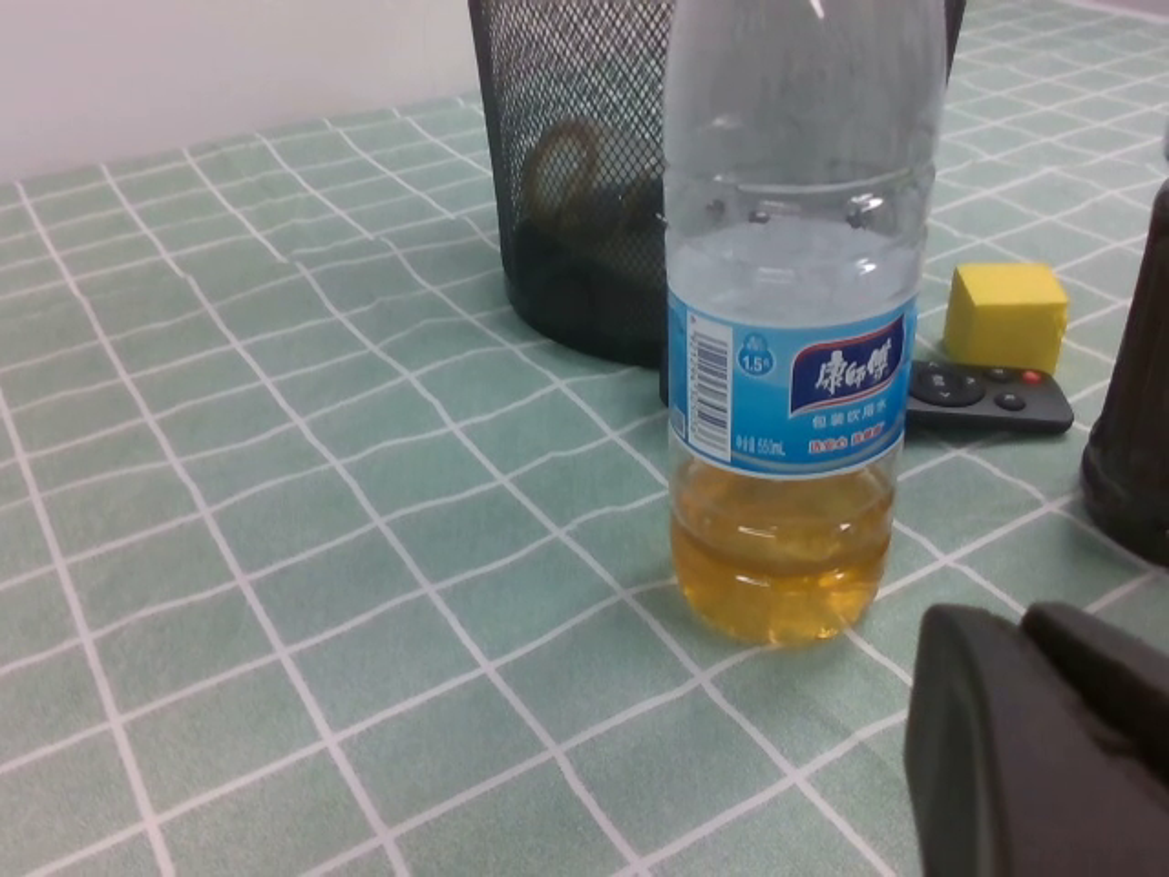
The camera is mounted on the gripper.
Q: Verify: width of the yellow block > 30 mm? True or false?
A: True.
